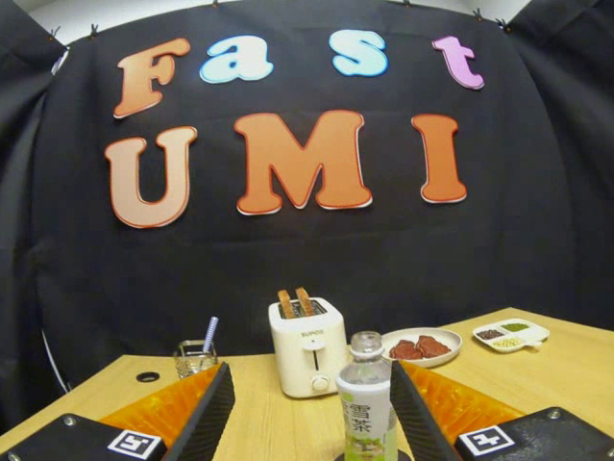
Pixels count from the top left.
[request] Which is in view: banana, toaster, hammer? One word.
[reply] Toaster
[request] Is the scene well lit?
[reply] Yes, the scene is brightly and clearly lit.
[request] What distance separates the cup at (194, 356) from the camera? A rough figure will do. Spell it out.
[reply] Nineteen inches
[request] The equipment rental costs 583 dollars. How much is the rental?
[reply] 583 dollars
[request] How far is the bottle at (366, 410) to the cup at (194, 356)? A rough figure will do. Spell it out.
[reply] Fifteen inches
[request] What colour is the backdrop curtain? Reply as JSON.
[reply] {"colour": "black"}
